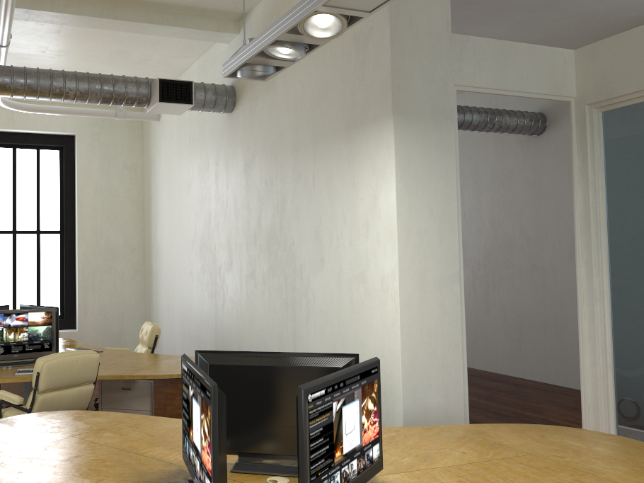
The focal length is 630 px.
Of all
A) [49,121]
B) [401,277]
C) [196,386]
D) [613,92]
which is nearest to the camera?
[196,386]

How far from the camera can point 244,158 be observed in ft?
22.5

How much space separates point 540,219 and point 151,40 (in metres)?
5.90

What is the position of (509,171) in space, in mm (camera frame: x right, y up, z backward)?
(2715, 1050, -10016)

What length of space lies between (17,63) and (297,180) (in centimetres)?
461

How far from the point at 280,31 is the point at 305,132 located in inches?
99.1

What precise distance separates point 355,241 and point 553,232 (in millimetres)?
5206

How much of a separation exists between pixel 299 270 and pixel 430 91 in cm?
196

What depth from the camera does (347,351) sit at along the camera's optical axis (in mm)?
5138

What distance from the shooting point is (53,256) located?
1717cm

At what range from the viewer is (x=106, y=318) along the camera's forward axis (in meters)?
10.1

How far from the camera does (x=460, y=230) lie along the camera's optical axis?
4904mm

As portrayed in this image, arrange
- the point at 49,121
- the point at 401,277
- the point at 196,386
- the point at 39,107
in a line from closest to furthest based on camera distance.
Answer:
1. the point at 196,386
2. the point at 401,277
3. the point at 39,107
4. the point at 49,121

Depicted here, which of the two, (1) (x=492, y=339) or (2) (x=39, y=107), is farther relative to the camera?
(1) (x=492, y=339)

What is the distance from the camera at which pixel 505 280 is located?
10.1 metres

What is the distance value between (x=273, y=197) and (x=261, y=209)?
0.30 metres

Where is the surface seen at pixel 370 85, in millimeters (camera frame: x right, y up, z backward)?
(351, 1171, -4852)

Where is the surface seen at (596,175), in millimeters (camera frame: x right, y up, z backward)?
(2114, 523, -5435)

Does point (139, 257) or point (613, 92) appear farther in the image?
point (139, 257)

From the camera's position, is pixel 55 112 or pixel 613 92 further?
pixel 55 112

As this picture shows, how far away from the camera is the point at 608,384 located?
540 centimetres

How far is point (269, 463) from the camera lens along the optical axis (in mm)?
3028

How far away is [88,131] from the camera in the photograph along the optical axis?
33.1 feet
